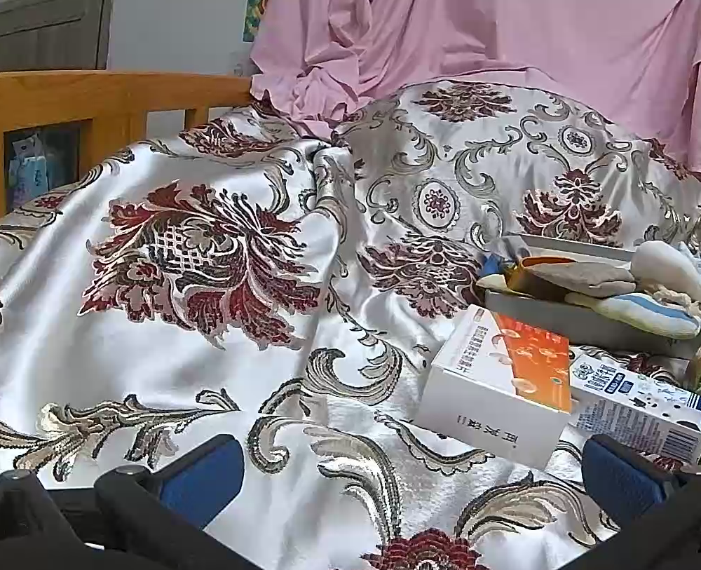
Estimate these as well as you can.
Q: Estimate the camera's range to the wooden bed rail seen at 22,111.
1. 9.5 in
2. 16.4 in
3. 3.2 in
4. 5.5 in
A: 2.
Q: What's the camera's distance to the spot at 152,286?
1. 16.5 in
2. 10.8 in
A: 2.
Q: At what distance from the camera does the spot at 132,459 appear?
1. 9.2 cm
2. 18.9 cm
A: 2.
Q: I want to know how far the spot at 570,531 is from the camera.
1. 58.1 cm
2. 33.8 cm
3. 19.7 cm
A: 3.
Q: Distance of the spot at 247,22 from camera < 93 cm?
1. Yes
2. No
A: 2.
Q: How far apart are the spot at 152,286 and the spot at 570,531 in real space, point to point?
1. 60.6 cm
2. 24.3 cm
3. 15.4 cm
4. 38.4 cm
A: 2.
